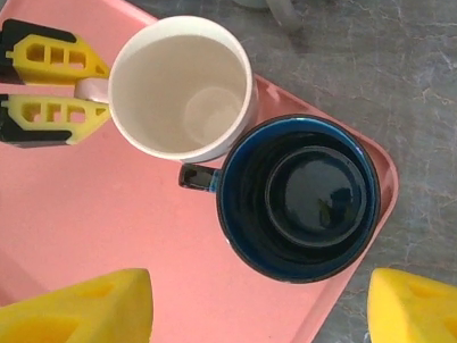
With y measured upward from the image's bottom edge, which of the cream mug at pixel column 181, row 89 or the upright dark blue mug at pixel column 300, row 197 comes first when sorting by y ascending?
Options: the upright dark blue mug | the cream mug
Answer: the upright dark blue mug
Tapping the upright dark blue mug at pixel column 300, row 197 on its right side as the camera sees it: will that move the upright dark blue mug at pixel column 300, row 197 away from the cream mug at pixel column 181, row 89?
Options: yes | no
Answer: no
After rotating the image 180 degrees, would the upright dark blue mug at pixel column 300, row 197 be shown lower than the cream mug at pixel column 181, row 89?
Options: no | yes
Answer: no
